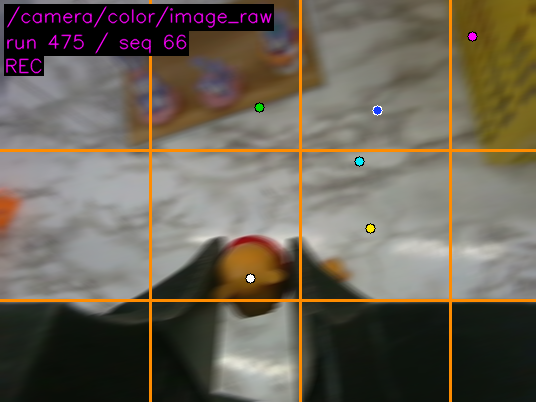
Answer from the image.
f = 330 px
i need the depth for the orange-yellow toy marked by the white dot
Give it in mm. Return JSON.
{"answer_mm": 102}
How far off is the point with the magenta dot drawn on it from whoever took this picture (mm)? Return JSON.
{"answer_mm": 350}
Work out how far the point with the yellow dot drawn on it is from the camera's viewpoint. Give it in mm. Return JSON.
{"answer_mm": 387}
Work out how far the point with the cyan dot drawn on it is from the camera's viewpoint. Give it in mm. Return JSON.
{"answer_mm": 411}
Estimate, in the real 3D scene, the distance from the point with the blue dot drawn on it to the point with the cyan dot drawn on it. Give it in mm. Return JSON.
{"answer_mm": 72}
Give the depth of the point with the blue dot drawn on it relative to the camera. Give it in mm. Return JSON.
{"answer_mm": 422}
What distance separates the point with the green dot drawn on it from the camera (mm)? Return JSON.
{"answer_mm": 460}
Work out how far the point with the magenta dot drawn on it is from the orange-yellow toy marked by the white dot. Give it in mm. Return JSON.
{"answer_mm": 390}
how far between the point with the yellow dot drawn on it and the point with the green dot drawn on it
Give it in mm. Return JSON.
{"answer_mm": 220}
